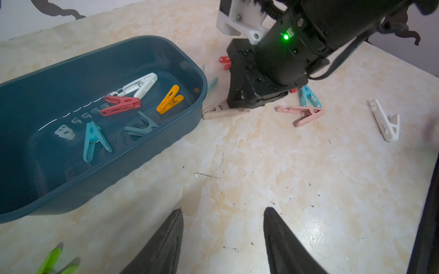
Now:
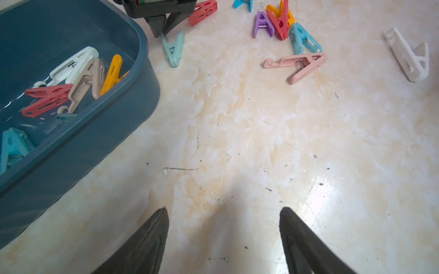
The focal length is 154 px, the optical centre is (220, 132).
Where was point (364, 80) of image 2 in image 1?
[351, 133]
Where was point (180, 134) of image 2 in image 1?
[209, 149]
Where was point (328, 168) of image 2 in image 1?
[318, 195]
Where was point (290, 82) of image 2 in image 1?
[295, 125]
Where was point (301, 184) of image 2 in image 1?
[298, 203]
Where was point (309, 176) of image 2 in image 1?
[304, 198]
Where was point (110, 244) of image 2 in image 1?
[150, 222]
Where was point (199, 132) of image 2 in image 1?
[224, 151]
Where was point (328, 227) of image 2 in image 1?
[315, 239]
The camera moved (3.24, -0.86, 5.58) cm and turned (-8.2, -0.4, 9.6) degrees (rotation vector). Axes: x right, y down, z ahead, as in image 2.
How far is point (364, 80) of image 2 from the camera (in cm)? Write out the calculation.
Same point in image 1: (351, 133)
Lens distortion: small
With the camera's turn undone = (351, 133) rotated by (8.2, 0.4, -9.6) degrees = (352, 88)
Disparity in x = 352 - 364 = -12 px
Pixels from centre = 352 - 220 = 132 px
Depth = (focal length × move right - pixels from centre × move ahead) / disparity = (154 × 3.24 - 132 × 5.58) / (-12) = (498.96 - 736.56) / (-12) = -237.6 / (-12) = 19.8 cm
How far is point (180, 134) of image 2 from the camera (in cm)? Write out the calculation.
Same point in image 1: (209, 149)
Lens distortion: small
With the camera's turn undone = (209, 149) rotated by (8.2, 0.4, -9.6) degrees = (211, 128)
Disparity in x = 211 - 180 = 31 px
Pixels from centre = 211 - 220 = -9 px
Depth = (focal length × move right - pixels from centre × move ahead) / disparity = (154 × 3.24 - (-9) × 5.58) / 31 = (498.96 - (-50.22)) / 31 = 549.18 / 31 = 17.7 cm
